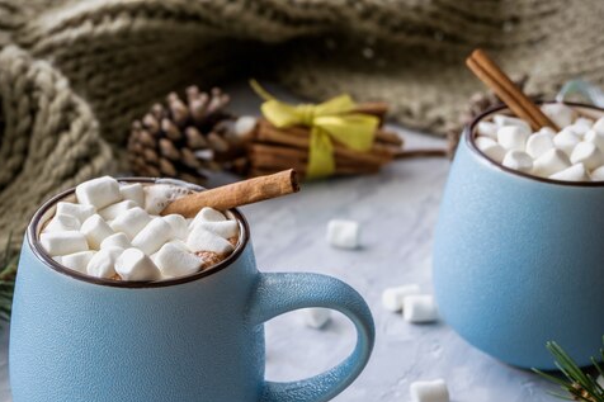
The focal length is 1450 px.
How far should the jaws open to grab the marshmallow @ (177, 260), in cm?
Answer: 1.1 centimetres
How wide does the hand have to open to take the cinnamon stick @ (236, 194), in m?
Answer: 0.008 metres
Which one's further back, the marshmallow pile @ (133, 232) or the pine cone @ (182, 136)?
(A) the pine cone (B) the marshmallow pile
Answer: (A) the pine cone
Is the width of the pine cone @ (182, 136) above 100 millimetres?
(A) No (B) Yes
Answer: (A) No
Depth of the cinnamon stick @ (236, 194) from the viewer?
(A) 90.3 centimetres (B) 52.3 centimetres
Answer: (B) 52.3 centimetres
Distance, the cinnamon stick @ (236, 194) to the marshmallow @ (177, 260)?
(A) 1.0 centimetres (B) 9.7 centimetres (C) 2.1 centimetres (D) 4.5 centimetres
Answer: (D) 4.5 centimetres
